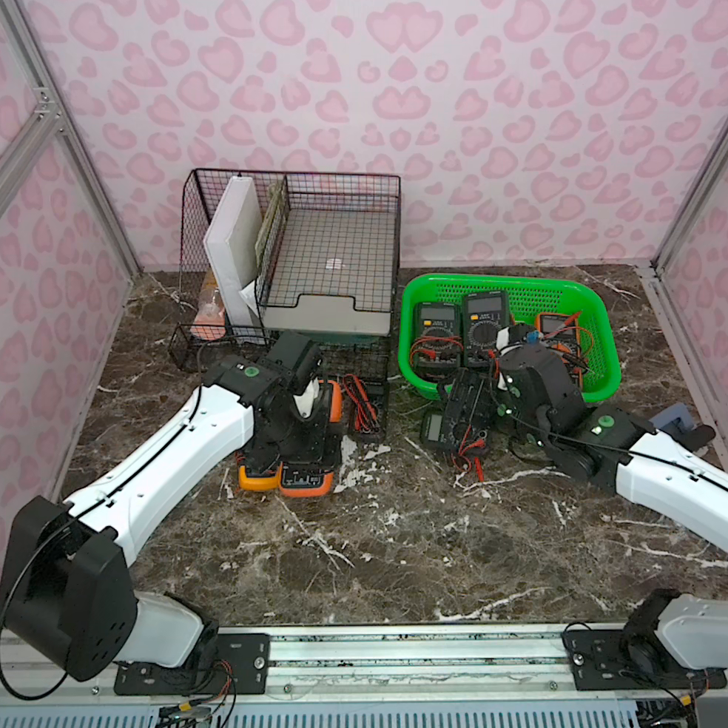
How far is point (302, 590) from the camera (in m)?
0.82
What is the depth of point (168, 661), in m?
0.61
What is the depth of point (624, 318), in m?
1.14
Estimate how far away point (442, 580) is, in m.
0.82
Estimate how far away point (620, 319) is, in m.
1.14
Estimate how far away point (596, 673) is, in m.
0.73
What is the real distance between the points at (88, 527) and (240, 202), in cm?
64.9
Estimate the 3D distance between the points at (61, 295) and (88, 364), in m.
0.16
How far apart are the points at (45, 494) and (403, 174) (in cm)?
86.6
